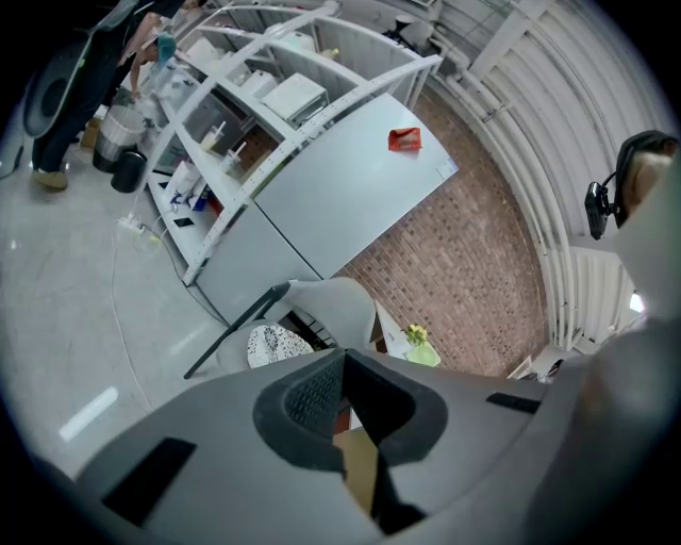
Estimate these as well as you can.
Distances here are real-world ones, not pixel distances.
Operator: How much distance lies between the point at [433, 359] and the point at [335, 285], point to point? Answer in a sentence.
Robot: The vector from the point at [433, 359] to the point at [335, 285] has a length of 0.647 metres.
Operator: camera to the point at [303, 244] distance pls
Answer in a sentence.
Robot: The camera sees the point at [303, 244] at a depth of 0.726 metres.
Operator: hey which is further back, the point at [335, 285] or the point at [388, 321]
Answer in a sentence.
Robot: Of the two, the point at [335, 285] and the point at [388, 321], the farther is the point at [388, 321].
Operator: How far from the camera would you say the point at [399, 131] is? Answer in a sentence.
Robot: The point at [399, 131] has a depth from the camera of 0.568 metres.
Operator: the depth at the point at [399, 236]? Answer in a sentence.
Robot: The distance from the camera to the point at [399, 236] is 1.308 metres.
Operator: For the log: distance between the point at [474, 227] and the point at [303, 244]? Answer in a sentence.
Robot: distance from the point at [474, 227] to the point at [303, 244] is roughly 1.528 metres
